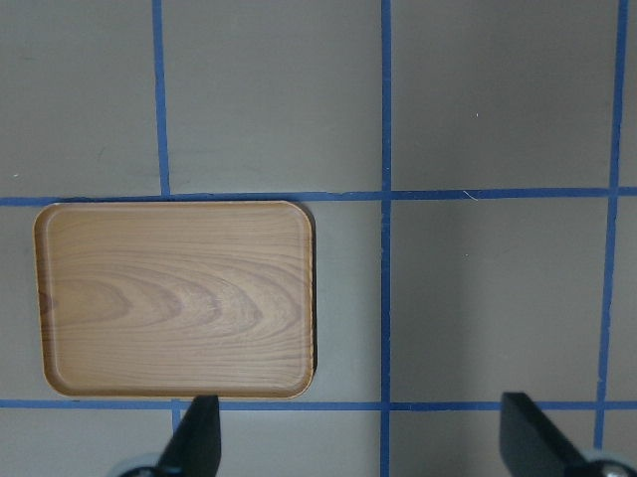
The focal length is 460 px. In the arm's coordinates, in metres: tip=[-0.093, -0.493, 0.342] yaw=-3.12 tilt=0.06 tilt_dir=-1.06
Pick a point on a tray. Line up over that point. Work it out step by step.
Tray: pixel (171, 298)
Where the gripper would land: (344, 272)
Gap right in the picture ~ -0.197 m
Gap up in the picture ~ -0.026 m
Picture right, in the arm's axes = (cos(yaw), sin(yaw)) = (cos(-3.12), sin(-3.12)) = (-1.000, -0.022)
Picture up, in the arm's axes = (-sin(yaw), cos(yaw)) = (0.022, -1.000)
Move = gap right * picture right + gap up * picture up = -0.197 * (-1.000, -0.022) + (-0.026) * (0.022, -1.000) = (0.196, 0.030) m
Goal = tip + move = (-0.093, -0.493) + (0.196, 0.030) = (0.103, -0.463) m
Length of the move = sqrt(0.196**2 + 0.030**2) = 0.198 m
Lined up before moving (within 0.02 m)? 0.198 >= 0.02, so no
